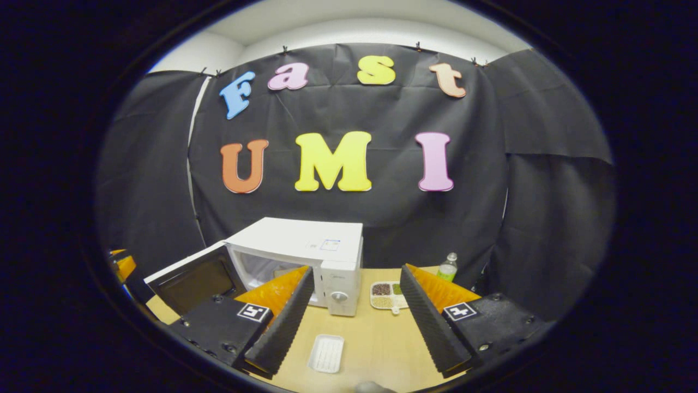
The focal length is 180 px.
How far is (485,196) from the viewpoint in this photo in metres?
0.673

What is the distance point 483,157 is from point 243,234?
1096 mm

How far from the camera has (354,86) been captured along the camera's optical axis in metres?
0.685

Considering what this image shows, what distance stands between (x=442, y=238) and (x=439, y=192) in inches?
9.99

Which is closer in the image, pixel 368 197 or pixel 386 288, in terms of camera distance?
pixel 386 288

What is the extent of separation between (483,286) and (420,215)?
733mm

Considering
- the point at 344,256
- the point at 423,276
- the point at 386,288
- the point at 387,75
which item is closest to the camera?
the point at 423,276

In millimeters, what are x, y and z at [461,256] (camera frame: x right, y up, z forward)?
(586, -339, 752)

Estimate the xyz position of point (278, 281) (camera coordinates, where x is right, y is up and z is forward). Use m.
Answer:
(-0.056, -0.071, 0.112)

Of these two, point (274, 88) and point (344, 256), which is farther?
point (274, 88)

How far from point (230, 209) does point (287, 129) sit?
2.009 ft

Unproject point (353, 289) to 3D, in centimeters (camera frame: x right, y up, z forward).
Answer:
(0.3, -24.4, 37.1)

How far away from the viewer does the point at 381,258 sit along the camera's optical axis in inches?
32.04

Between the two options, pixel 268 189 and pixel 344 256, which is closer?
pixel 344 256

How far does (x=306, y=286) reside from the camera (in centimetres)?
12.0

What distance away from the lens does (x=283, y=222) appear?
26.21 inches

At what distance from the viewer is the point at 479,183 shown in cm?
67.3

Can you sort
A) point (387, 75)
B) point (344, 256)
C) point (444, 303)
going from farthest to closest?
point (387, 75) → point (344, 256) → point (444, 303)

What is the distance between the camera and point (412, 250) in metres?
0.785

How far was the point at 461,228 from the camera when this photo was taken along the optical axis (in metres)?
0.727

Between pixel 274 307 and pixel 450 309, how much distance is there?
100mm

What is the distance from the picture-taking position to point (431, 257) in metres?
0.779

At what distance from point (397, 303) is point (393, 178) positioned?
1.868 ft
